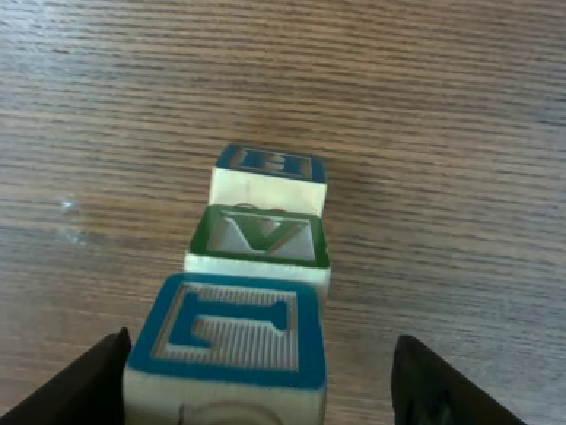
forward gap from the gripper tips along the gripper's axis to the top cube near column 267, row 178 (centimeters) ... 4
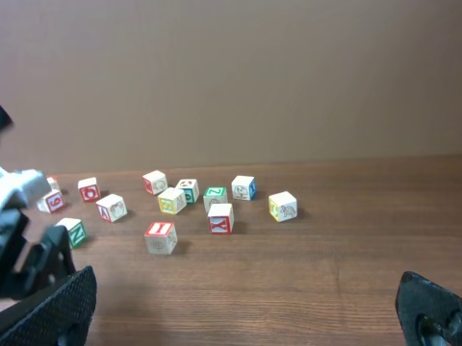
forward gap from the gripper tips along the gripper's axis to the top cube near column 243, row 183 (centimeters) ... 38
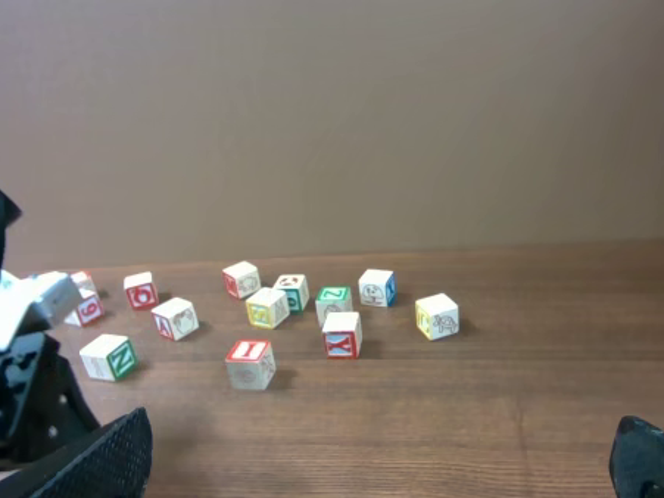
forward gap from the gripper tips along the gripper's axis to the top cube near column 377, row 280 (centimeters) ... 38
